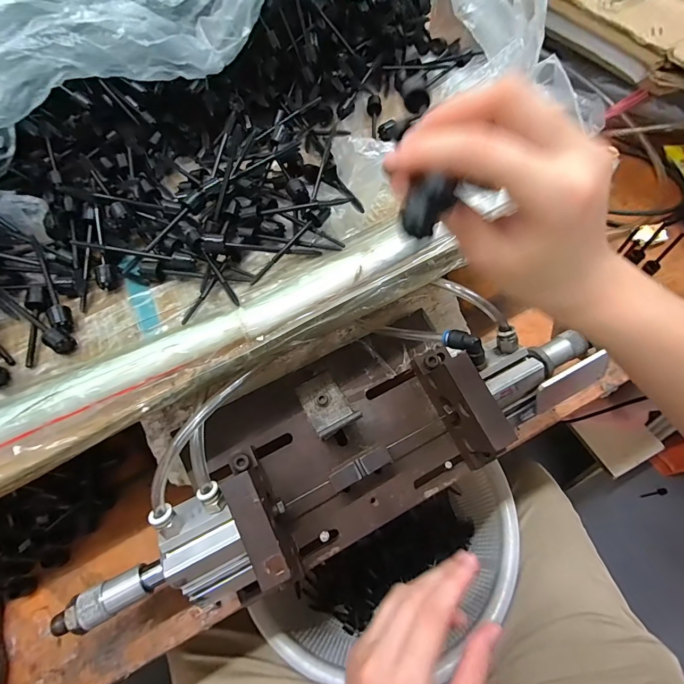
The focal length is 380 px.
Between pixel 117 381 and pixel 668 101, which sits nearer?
pixel 117 381

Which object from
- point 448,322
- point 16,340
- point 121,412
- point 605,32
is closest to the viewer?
point 121,412

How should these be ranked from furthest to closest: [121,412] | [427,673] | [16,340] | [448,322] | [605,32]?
1. [605,32]
2. [448,322]
3. [16,340]
4. [121,412]
5. [427,673]

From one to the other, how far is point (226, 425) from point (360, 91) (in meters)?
0.356

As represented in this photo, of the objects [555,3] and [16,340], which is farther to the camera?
[555,3]

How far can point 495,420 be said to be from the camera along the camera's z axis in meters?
0.269

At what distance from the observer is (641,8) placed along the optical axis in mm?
471

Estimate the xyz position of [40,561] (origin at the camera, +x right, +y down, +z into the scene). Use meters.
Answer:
(-0.251, 0.183, 0.319)

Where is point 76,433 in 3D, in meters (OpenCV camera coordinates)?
(-0.163, 0.056, 0.235)

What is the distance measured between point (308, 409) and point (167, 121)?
0.305m

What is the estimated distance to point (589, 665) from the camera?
1.163ft

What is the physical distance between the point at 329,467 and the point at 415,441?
0.077 metres

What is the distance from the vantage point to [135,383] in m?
0.242

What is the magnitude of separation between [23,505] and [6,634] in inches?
3.80

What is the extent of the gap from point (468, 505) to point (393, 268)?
1.470 ft

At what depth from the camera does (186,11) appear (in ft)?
1.117

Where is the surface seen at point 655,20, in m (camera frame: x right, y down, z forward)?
(0.376, -0.386, 0.459)

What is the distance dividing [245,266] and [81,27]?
0.571 feet

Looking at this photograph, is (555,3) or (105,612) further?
(555,3)

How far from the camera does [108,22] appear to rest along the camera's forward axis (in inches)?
9.78

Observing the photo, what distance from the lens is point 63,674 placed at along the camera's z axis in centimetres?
29.2

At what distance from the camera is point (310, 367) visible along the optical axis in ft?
1.112

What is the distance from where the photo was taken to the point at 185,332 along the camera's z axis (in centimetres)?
24.8
